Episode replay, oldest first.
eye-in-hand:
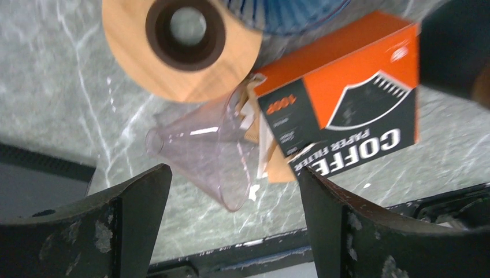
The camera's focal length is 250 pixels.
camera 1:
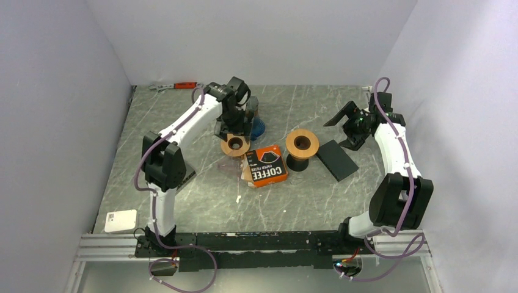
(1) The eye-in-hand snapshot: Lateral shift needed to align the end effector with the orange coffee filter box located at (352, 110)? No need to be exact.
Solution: right by 101 millimetres
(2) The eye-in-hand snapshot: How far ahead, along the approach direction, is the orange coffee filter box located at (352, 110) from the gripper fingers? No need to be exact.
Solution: 79 millimetres
